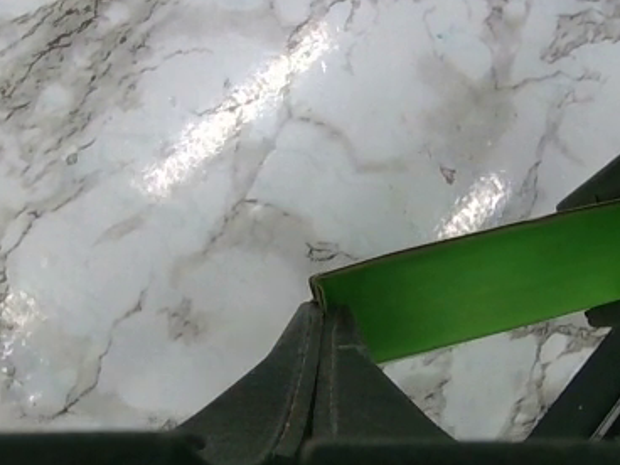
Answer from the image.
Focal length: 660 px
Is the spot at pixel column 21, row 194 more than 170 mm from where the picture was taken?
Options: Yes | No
Yes
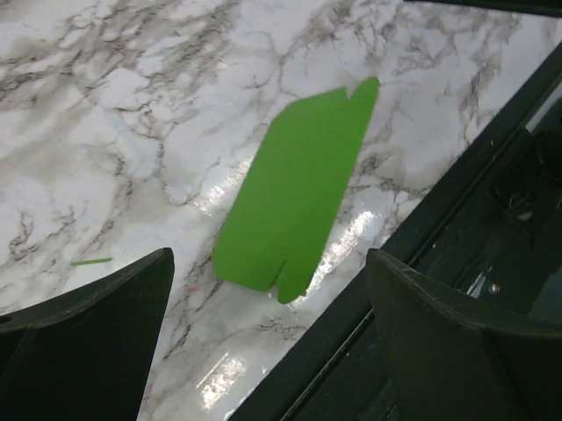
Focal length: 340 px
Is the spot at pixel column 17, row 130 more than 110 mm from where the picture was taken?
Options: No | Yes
Yes
